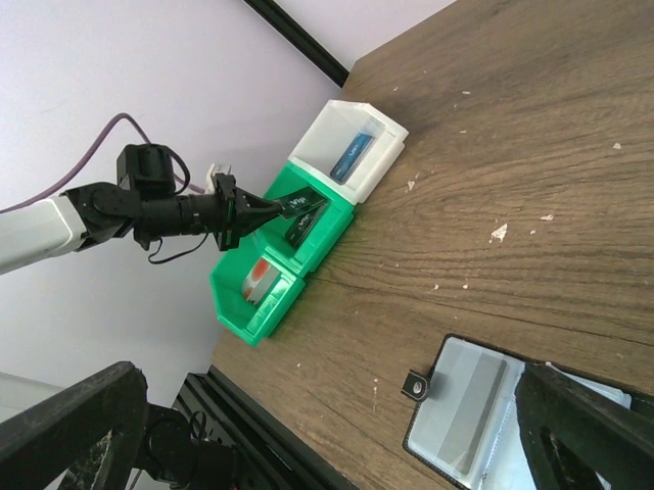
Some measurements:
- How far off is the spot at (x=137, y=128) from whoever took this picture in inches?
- 27.5 in.
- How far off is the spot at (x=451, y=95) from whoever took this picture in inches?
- 21.0 in.
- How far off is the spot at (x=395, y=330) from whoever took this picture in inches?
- 16.0 in.
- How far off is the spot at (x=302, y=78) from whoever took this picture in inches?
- 35.1 in.
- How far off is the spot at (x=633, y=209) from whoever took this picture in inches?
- 11.2 in.
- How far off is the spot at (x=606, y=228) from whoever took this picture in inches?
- 11.5 in.
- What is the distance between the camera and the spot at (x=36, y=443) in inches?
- 2.4 in.
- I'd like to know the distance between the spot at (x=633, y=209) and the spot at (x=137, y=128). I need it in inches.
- 28.1 in.
